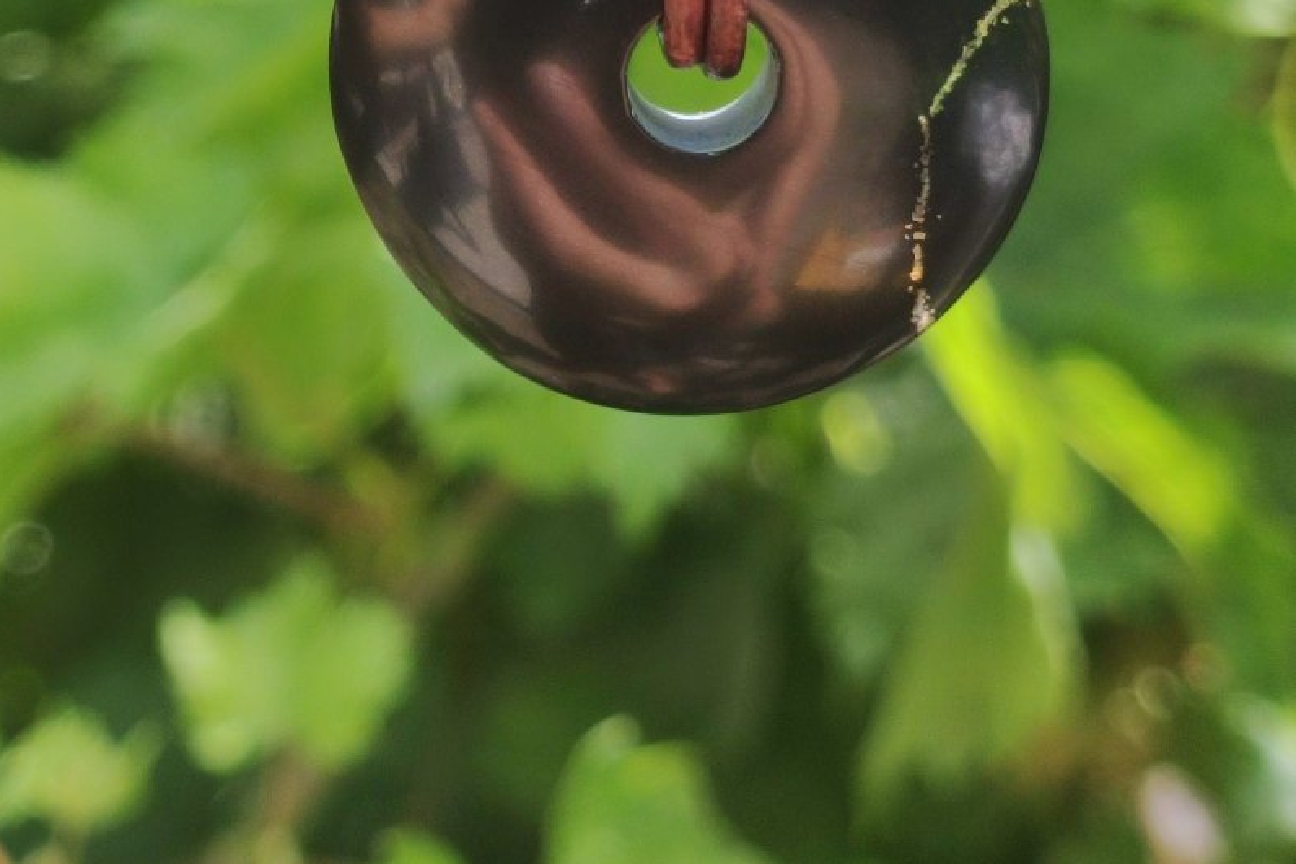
sensor-to-polished stone disc @ <639, 181> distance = 14.0 centimeters
the spot at pixel <674, 171> camera range = 14.0 centimeters
depth of the spot at pixel <518, 21> = 13.7 centimeters
